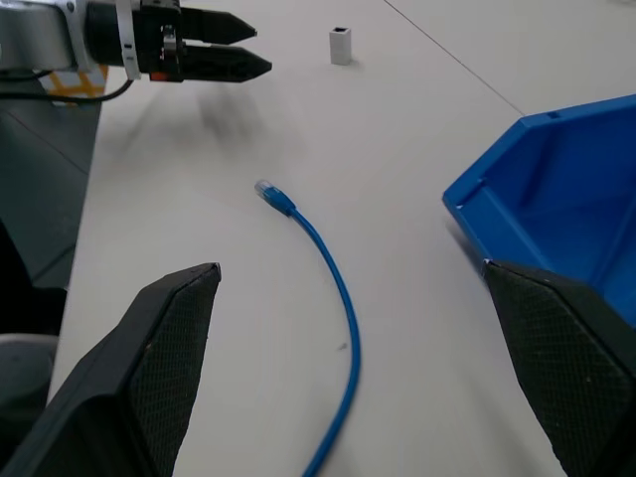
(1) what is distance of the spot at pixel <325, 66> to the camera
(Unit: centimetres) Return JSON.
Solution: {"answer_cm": 43.3}
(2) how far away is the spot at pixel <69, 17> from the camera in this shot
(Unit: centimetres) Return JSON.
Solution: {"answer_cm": 28.2}
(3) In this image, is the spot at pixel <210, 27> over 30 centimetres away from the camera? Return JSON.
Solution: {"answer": true}
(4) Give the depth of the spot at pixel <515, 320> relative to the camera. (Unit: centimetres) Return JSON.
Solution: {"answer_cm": 8.8}
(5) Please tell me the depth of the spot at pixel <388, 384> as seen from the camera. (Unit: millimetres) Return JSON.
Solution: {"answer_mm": 207}
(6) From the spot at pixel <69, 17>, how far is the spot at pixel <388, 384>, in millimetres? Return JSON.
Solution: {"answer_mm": 332}
